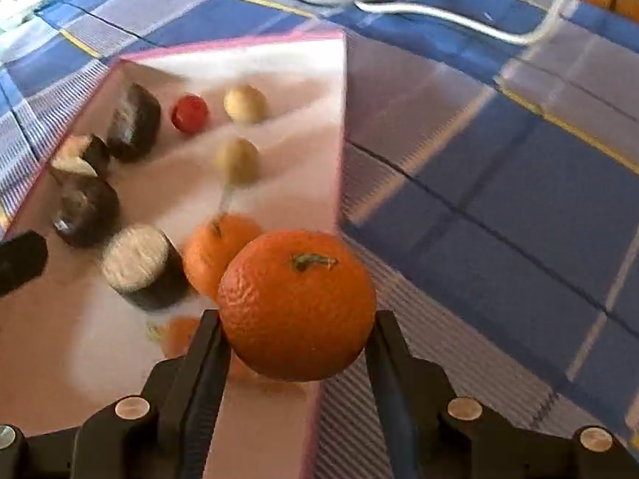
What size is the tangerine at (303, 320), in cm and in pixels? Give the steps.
Real size ~ 3.8 cm
Edge pixels: (274, 230), (322, 379)
Apparent size = sqrt((322 - 274)**2 + (379 - 230)**2) = 157 px
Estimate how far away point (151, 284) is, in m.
0.19
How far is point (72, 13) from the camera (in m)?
0.56
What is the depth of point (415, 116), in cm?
27.9
